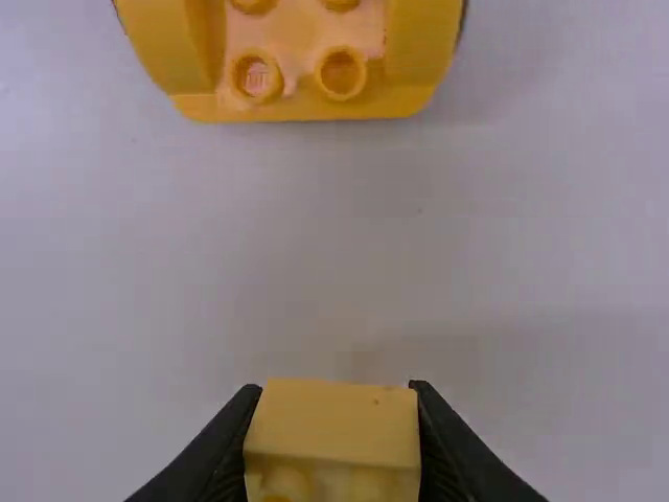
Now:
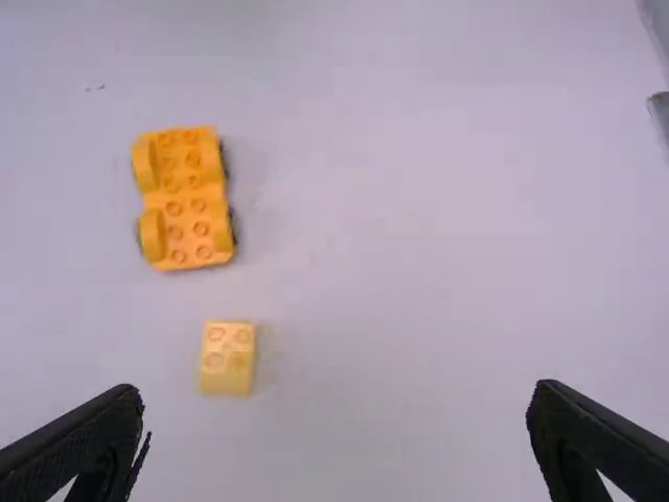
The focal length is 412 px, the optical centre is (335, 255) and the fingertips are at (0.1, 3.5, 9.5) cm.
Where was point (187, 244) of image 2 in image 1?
[289, 36]
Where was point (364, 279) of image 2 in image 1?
out of view
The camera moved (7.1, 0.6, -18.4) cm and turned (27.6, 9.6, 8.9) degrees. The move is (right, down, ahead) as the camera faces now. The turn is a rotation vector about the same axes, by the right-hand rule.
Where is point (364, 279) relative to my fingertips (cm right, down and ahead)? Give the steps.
Same point in image 1: out of view, so can't triangulate
Depth by eye ≈ 29.5 cm
Right of the camera = (x − centre x) × depth / focal length = (364 − 335) × 29.5 / 412 = 2.1 cm
Down from the camera = (y − centre y) × depth / focal length = (279 − 255) × 29.5 / 412 = 1.7 cm
From the fingertips = (right, down, depth) − fingertips = (2.1, 1.7, 29.5) − (0.1, 3.5, 9.5) = (2.0, -1.8, 20.0) cm
Between the fingers? no
